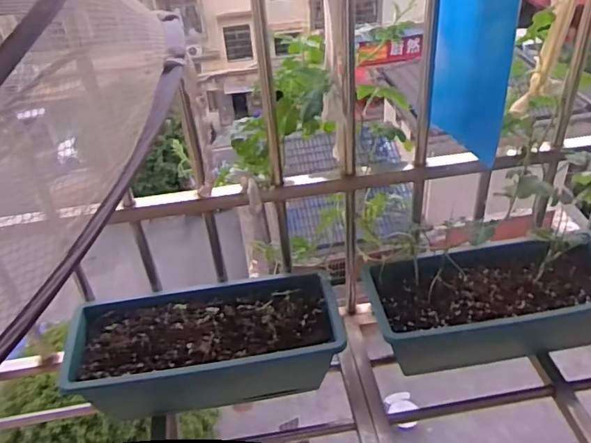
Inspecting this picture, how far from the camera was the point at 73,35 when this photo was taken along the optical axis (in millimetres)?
704

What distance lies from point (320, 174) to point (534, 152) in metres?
0.355

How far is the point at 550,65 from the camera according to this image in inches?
32.06

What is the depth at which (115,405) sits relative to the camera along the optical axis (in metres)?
0.881

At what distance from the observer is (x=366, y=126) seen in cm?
87.8

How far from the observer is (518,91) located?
2.955 ft

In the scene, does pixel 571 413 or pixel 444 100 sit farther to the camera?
pixel 571 413

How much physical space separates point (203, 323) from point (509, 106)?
0.629 metres

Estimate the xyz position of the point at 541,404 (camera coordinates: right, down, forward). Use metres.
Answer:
(0.570, 0.423, 1.252)

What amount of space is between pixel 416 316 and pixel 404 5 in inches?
19.33

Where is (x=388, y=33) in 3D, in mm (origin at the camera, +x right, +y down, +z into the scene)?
(141, -284, 818)

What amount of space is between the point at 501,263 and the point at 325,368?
1.273 feet

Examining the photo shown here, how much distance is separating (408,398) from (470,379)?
16.5cm

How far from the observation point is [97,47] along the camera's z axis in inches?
29.16

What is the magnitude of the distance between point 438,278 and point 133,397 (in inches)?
21.91

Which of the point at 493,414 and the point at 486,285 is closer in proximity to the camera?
the point at 486,285

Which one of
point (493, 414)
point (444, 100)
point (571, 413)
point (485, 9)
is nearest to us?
point (485, 9)

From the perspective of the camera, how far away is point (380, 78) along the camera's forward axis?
0.855m

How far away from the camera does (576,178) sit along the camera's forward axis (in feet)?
3.491

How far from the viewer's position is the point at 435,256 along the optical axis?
987mm

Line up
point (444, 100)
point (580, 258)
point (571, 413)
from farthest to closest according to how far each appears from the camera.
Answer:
point (580, 258)
point (571, 413)
point (444, 100)

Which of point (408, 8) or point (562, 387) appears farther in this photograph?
point (562, 387)

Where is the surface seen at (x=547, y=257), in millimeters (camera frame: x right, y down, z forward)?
(446, 64, 959)
